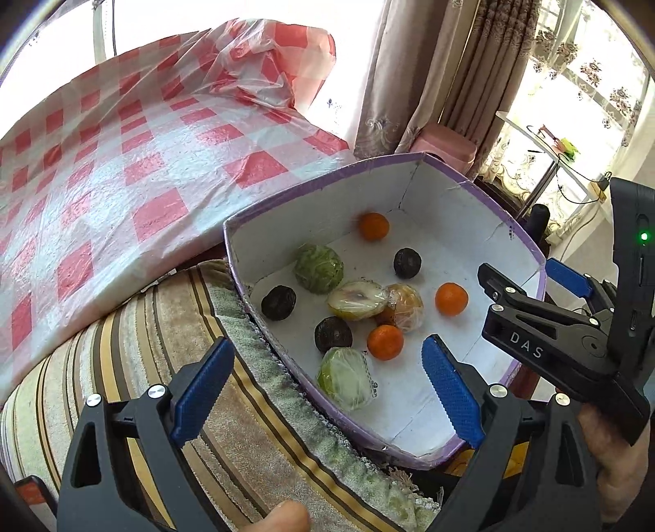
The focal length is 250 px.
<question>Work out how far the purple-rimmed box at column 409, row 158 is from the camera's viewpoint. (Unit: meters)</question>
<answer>Looks like 0.313 m.</answer>
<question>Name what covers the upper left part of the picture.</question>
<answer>A red and white checked plastic sheet</answer>
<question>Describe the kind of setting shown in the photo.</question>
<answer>Indoors, near curtained windows</answer>
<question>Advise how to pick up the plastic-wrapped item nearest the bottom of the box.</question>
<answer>Grip it gently around its middle so that it isn't squashed and the wrapping doesn't tear.</answer>
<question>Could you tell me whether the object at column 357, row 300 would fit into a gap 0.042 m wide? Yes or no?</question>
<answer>no</answer>
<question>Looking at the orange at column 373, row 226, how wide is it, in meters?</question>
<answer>I'd estimate 0.047 m.</answer>
